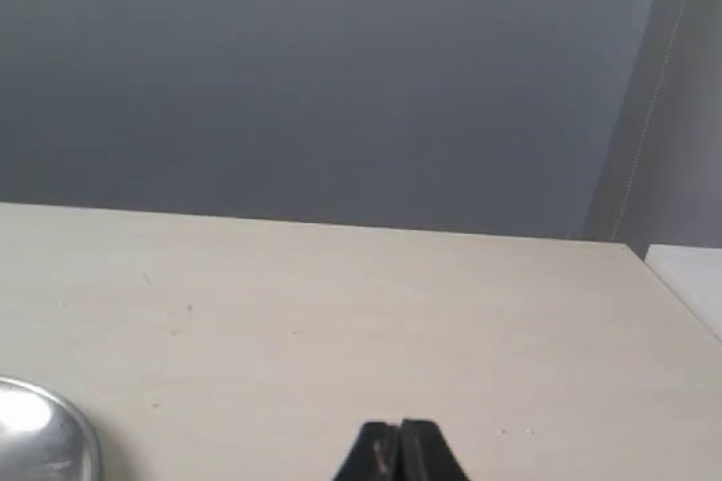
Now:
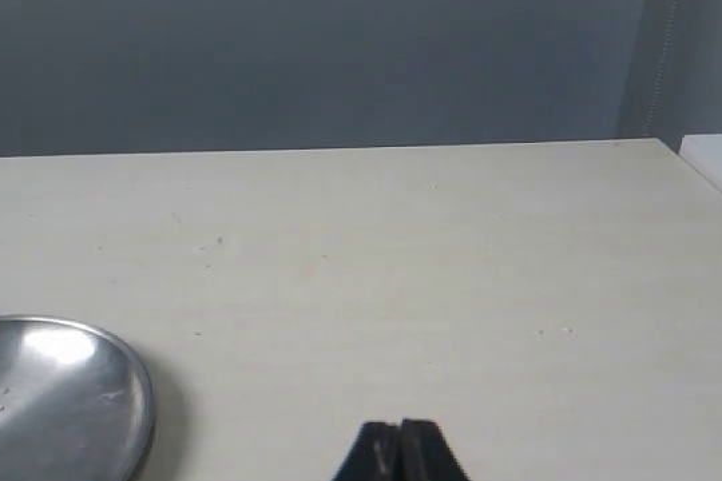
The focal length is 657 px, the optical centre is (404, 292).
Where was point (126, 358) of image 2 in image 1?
[78, 426]
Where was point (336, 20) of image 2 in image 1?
[328, 102]
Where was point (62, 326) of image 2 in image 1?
[15, 387]
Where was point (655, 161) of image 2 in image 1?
[623, 267]
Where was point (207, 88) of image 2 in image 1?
[195, 152]
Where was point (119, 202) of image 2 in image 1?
[92, 259]
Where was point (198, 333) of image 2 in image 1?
[157, 404]
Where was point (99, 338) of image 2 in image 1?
[53, 403]
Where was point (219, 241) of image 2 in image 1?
[190, 308]
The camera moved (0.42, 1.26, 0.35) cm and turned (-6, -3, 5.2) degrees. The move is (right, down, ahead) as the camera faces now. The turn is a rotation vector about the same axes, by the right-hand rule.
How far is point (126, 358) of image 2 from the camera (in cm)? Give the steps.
Match in image 1: (78, 426)
Lens distortion: small
Corrected for the turn = (78, 426) rotated by (6, 3, -5.2) degrees = (135, 380)
Disparity in y = 380 - 358 = 22 px
Pixels from centre = 380 - 292 = 88 px
Depth = (focal length × move down - pixels from centre × move ahead) / disparity = (657 × 1.26 - 88 × 0.35) / 22 = (827.82 - 30.8) / 22 = 797.02 / 22 = 36.2 cm
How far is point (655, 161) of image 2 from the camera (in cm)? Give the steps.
Match in image 1: (623, 267)
Lens distortion: small
Corrected for the turn = (623, 267) rotated by (6, 3, -5.2) degrees = (658, 174)
Disparity in y = 174 - 161 = 13 px
Pixels from centre = 174 - 292 = -118 px
Depth = (focal length × move down - pixels from centre × move ahead) / disparity = (657 × 1.26 - (-118) × 0.35) / 13 = (827.82 - (-41.3)) / 13 = 869.12 / 13 = 66.9 cm
